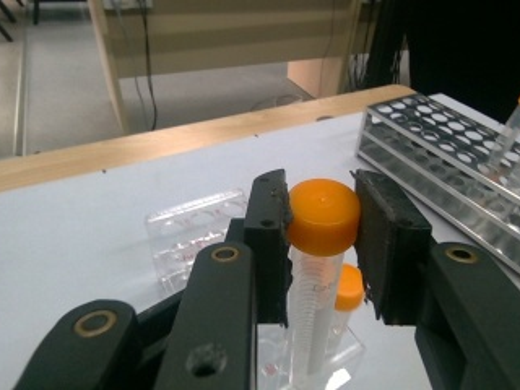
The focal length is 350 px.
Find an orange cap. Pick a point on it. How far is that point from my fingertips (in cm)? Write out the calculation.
Where the fingertips would meet: pixel (315, 201), depth ≈ 11.2 cm
Orange cap: pixel (325, 207), depth ≈ 9.8 cm
Forward = object depth − fingertip depth = 9.8 − 11.2 = -1.4 cm
Right of the fingertips ≈ 0.2 cm
Down from the fingertips ≈ 0.1 cm
Straight-line distance = √(forward² + right² + down²) = √((-1.4)² + 0.2² + 0.1²) = 1.4 cm
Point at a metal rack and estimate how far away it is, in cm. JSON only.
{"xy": [424, 143], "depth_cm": 37.4}
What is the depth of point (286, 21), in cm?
158.9
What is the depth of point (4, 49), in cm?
246.5
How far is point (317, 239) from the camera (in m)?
0.096
